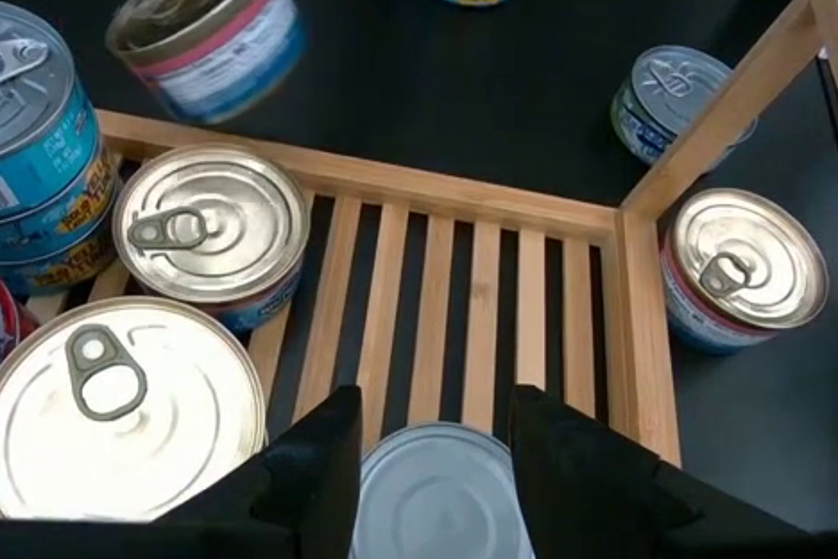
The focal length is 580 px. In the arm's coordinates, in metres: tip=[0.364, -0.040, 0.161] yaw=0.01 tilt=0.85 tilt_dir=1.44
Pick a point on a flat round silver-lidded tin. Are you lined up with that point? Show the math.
Flat round silver-lidded tin: at (443, 522)
Spot straight below the gripper: (352, 534)
Error right in the image ≈ 0.031 m
Error up in the image ≈ 0.000 m
Image right, in the arm's axes = (cos(yaw), sin(yaw)) = (cos(0.01), sin(0.01)) = (1.000, 0.010)
Image up, in the arm's axes = (-sin(yaw), cos(yaw)) = (-0.010, 1.000)
Move = error right × image right + error up × image up = 0.031 × (1.000, 0.010) + 0.000 × (-0.010, 1.000) = (0.031, 0.000) m
Target = tip + move = (0.364, -0.040) + (0.031, 0.000) = (0.395, -0.040) m
Distance to move = √(0.031² + 0.000²) = 0.031 m
Lined up (within 0.02 m)? 0.031 ≥ 0.02, so no
